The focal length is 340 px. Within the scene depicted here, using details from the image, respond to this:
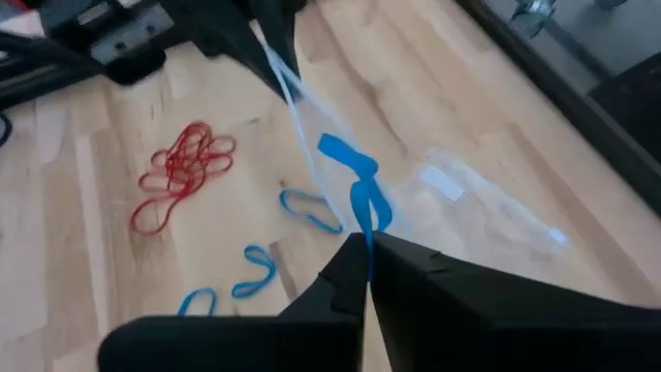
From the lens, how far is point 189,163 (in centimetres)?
38.5

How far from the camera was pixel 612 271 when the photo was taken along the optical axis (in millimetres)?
308

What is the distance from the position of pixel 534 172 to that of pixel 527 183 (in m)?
0.017

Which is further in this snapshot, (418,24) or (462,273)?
(418,24)

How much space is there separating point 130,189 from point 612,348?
43.0 centimetres

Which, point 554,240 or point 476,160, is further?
point 476,160

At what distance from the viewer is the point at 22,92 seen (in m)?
0.438

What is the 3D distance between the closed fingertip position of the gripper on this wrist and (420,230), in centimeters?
24.1

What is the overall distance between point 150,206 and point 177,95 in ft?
0.505

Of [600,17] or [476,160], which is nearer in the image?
[476,160]

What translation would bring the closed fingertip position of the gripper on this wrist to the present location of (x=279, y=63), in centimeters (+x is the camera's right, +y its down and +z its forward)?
(-3.6, -7.8, 5.0)

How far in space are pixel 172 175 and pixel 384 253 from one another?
354 mm

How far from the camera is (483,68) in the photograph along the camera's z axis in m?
0.417

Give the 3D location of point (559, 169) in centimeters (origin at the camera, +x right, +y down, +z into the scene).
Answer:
(24.1, -1.9, 35.4)

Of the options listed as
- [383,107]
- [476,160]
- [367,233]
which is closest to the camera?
[367,233]

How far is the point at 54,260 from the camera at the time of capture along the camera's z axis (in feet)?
1.144

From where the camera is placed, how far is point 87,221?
0.365 m

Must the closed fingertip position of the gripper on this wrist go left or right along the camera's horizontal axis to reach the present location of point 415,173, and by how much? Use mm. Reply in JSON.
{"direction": "right", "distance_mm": 79}

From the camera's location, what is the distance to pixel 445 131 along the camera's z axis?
0.382 metres

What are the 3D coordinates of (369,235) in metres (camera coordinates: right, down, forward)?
(0.011, 0.014, 0.101)

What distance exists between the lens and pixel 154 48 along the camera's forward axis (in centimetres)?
20.0

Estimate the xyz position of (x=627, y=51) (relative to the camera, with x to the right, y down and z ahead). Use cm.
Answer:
(115.6, -53.7, 130.5)

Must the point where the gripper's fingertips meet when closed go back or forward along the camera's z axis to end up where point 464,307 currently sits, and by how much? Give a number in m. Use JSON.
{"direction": "back", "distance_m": 0.057}

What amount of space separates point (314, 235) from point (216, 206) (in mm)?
113

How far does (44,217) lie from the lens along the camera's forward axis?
371 mm

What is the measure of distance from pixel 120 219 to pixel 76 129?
15.3cm

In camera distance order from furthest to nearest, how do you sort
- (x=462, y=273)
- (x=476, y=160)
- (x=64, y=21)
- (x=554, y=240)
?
(x=476, y=160) → (x=554, y=240) → (x=64, y=21) → (x=462, y=273)
